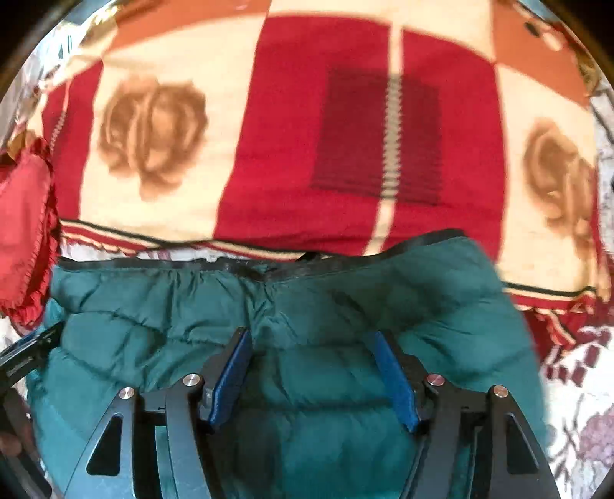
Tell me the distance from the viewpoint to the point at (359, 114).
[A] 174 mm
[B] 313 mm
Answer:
A
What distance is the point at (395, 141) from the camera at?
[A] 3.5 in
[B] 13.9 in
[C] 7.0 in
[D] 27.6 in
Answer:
C
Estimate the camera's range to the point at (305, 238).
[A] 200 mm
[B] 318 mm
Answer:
A
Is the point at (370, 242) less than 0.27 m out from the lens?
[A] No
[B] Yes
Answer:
B
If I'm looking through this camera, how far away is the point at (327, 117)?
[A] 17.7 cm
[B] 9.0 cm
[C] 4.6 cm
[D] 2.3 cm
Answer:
A
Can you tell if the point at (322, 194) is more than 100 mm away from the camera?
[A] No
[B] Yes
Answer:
B
